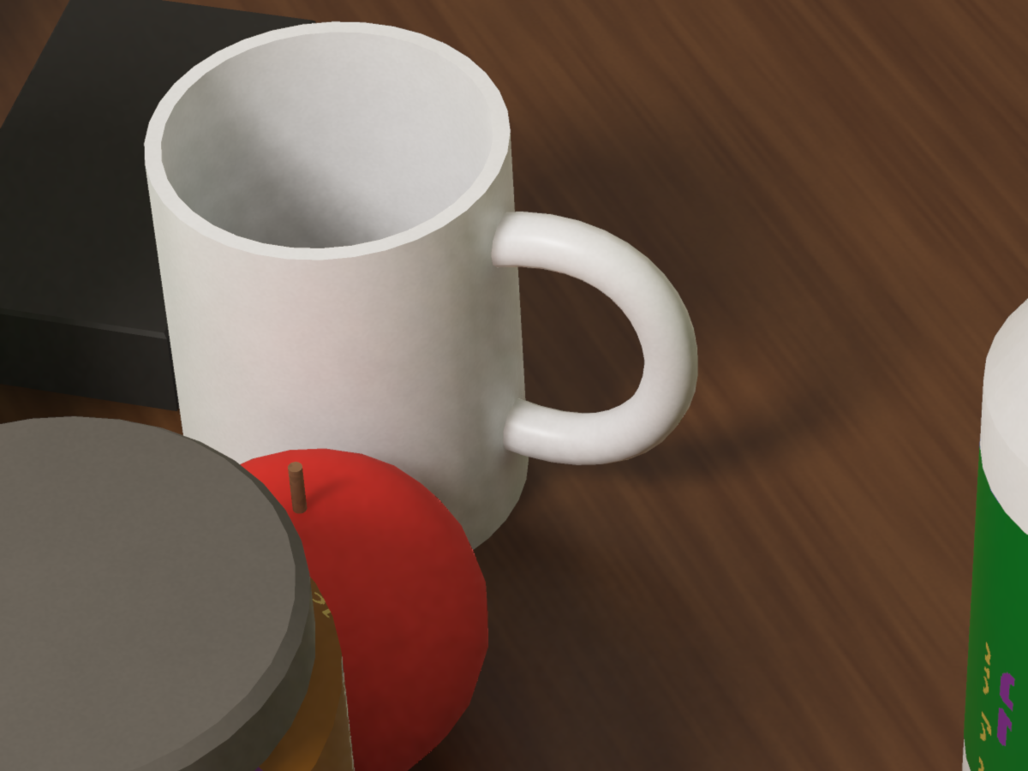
How far is it from the mug at 393,307 over to the point at 6,482 (mm)? Answer in a sentence.
A straight line from the mug at 393,307 to the point at 6,482 would be 117 mm long.
depth of the point at 690,522
Give it in mm. Answer in a sentence.
Measured from the camera, the point at 690,522 is 759 mm away.
Checking: how far is the mug at 393,307 from my camera right now (mm)? Answer in a sentence.
The camera sees the mug at 393,307 at a depth of 704 mm.
If I'm looking through this camera, how far away is the point at 126,624 (mm)? Answer in a sentence.
Seen from the camera, the point at 126,624 lies at a depth of 583 mm.
how far between the point at 902,389 and the point at 126,624
Give it in mm. Answer in a sentence.
A string stretched from the point at 902,389 to the point at 126,624 would measure 243 mm.
